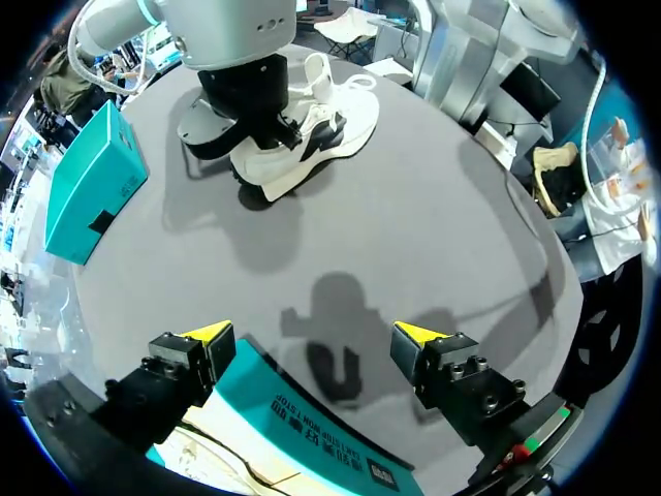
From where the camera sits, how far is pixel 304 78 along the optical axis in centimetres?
42.9

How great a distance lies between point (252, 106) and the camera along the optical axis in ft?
0.526

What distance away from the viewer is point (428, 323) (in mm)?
273

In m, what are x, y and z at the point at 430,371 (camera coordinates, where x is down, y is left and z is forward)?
(0.049, -0.042, 0.069)

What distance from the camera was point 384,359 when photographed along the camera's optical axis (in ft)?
0.855

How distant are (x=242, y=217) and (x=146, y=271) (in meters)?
0.210

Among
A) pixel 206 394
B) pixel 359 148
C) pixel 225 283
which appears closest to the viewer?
pixel 206 394

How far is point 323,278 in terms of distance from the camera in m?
0.293

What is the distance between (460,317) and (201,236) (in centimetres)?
42.2

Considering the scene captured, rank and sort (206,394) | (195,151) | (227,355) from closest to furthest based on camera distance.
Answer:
1. (206,394)
2. (227,355)
3. (195,151)

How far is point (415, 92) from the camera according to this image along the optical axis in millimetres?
686

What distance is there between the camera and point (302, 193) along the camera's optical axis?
1.082 feet

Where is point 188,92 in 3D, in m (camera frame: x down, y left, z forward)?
(-0.471, 0.411, 0.441)

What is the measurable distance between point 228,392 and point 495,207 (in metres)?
0.499

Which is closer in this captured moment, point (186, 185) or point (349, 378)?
point (349, 378)

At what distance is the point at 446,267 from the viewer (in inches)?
11.66

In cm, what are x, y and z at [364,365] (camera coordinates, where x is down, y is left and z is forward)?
(15.7, -5.4, 25.9)

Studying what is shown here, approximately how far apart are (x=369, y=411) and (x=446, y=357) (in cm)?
25.6

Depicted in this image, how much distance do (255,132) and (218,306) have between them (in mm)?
234

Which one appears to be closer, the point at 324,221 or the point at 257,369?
the point at 257,369

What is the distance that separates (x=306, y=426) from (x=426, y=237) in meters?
0.303

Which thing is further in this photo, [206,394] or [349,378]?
[349,378]

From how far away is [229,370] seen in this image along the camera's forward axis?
0.564 feet
